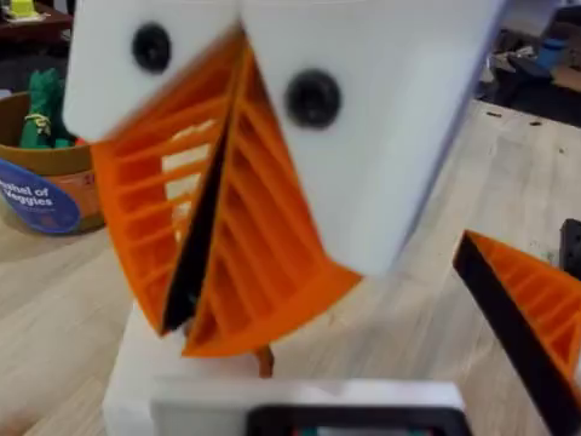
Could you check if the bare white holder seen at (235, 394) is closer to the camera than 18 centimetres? yep
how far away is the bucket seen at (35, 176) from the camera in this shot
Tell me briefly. Measured from the camera, the bucket seen at (35, 176) is 35.6 centimetres away.
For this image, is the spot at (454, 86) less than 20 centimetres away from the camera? yep
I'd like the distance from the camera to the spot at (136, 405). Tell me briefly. The spot at (136, 405) is at a depth of 9.4 centimetres.
